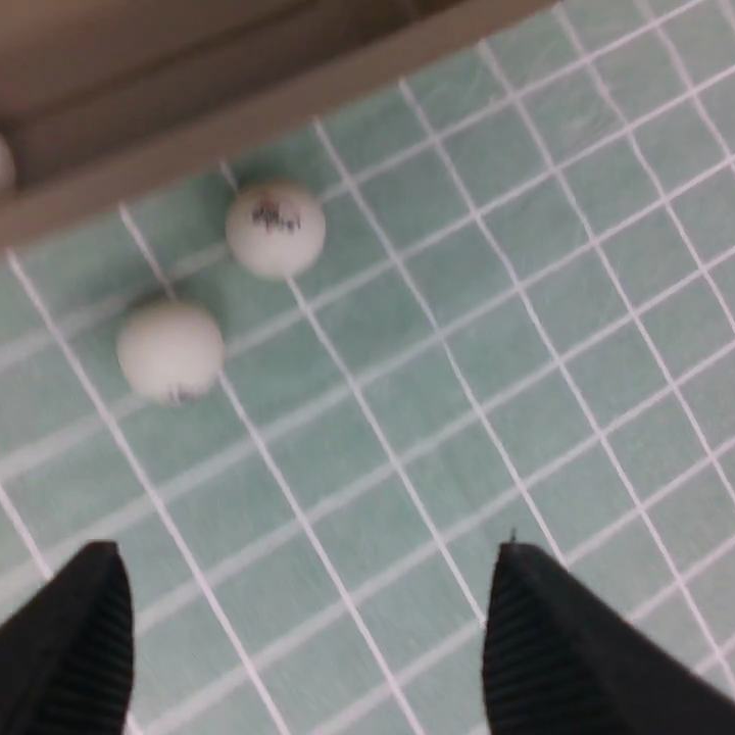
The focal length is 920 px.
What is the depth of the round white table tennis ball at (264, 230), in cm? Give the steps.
Real span: about 3.8 cm
Opposite edges: (227, 230), (325, 230)
Span in the image = 325 - 227 = 98 px
Distance from the camera = focal length * real span / span in the image = 920 * 3.8 / 98 = 35.7 cm
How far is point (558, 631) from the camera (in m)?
0.09
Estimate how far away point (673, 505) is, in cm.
43.1
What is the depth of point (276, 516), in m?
0.38
